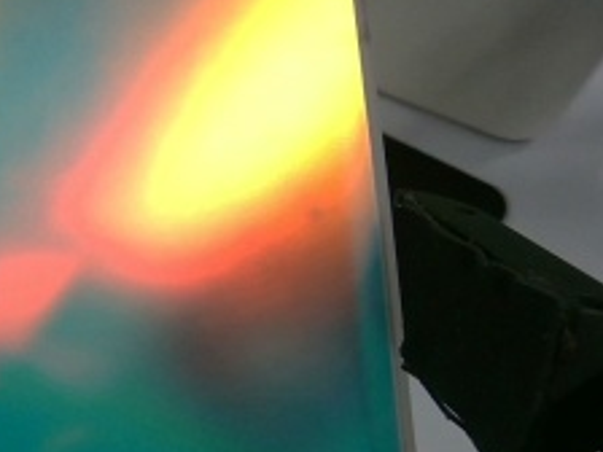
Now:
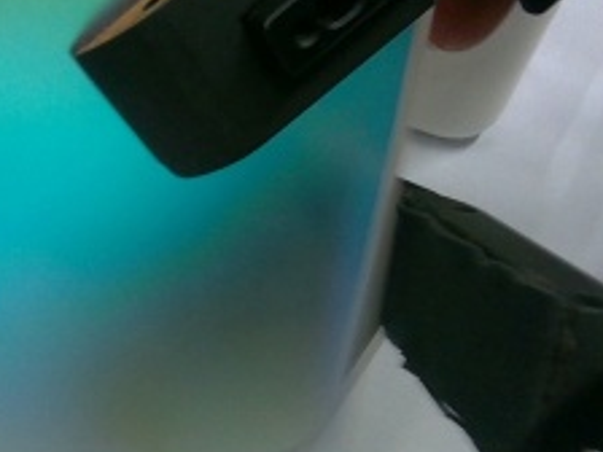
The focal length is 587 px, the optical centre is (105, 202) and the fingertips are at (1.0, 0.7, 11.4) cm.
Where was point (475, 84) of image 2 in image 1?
[535, 87]
